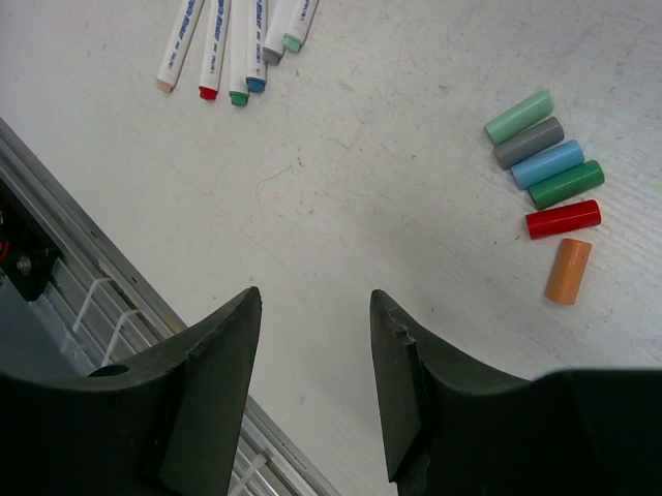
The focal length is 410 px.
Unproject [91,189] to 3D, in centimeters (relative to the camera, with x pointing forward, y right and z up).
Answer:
(36.1, -21.6, 5.8)

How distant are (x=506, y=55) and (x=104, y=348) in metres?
0.383

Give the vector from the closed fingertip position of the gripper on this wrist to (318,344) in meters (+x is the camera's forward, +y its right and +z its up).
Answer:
(0.111, -0.002, -0.042)

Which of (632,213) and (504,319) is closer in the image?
(632,213)

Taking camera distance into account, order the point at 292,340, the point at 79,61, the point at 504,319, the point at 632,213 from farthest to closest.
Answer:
1. the point at 79,61
2. the point at 292,340
3. the point at 504,319
4. the point at 632,213

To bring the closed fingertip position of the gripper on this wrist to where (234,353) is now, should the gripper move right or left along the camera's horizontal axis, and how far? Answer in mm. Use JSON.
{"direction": "left", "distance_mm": 20}

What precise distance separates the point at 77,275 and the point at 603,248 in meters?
0.418

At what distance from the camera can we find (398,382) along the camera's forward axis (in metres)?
0.089

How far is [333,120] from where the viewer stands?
0.249 metres

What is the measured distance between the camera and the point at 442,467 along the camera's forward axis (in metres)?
0.064

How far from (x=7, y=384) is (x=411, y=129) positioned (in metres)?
0.220

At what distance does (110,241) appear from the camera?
13.98 inches

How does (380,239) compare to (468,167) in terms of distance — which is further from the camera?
(380,239)

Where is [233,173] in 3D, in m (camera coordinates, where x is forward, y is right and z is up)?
(0.286, -0.069, 0.057)

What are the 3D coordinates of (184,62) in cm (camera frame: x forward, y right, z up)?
(30.4, -11.1, 14.5)

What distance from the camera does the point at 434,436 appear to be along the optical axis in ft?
0.199

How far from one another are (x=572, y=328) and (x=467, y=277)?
55 millimetres

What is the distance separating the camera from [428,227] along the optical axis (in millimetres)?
225

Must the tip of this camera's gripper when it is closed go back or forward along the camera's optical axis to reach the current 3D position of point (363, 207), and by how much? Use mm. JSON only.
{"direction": "forward", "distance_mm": 93}

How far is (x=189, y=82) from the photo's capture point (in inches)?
11.90

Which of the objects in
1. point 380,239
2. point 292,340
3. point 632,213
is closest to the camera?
point 632,213

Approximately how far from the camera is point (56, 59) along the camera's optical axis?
37.9 centimetres

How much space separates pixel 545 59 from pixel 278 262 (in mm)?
188

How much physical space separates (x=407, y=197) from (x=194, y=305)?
18.1cm

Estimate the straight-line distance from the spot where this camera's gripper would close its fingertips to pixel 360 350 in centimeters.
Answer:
10.9

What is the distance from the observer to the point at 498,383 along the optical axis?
0.069 m
